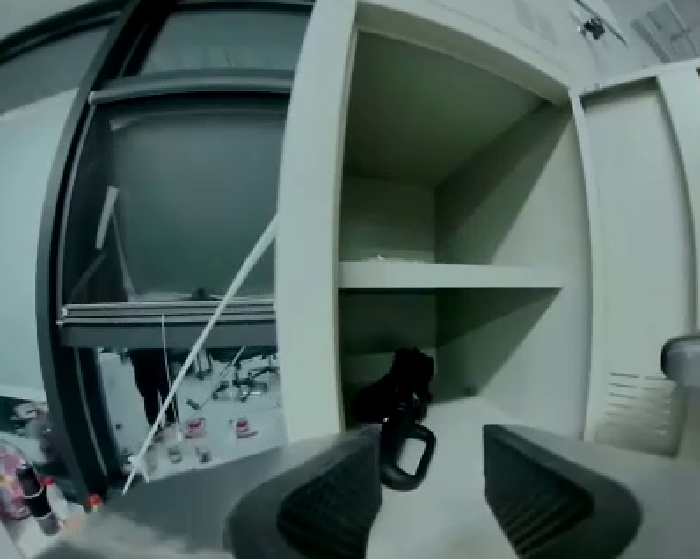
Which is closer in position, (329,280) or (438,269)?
(329,280)

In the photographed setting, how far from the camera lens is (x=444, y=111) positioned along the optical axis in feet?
0.959

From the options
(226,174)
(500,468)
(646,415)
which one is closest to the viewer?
(500,468)

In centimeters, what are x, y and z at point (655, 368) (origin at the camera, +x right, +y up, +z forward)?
(27.0, -8.3, 13.2)

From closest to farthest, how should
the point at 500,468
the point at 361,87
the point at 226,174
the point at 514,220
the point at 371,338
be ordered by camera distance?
1. the point at 500,468
2. the point at 361,87
3. the point at 514,220
4. the point at 371,338
5. the point at 226,174

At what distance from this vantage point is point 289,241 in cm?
14.2

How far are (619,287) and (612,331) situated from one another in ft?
0.149

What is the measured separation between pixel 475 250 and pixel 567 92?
27.3 centimetres

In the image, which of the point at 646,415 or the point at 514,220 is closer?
the point at 646,415

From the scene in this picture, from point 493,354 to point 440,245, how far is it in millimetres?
262

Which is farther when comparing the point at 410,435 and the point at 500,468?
the point at 410,435

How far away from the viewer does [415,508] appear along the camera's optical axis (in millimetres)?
176

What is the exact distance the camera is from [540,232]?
0.887ft

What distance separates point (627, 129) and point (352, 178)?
0.479 meters

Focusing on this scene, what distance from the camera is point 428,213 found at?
0.568 m

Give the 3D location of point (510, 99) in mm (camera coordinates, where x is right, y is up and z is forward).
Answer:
(174, 216, 237)

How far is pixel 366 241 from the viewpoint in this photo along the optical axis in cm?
55.2

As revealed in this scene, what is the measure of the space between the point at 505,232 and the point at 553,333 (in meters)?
0.162

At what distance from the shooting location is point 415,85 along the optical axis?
9.90 inches

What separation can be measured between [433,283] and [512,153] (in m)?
0.263

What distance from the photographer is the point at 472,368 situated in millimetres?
414

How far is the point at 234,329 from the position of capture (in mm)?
790

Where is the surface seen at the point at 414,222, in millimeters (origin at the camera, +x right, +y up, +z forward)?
(138, 128, 565)
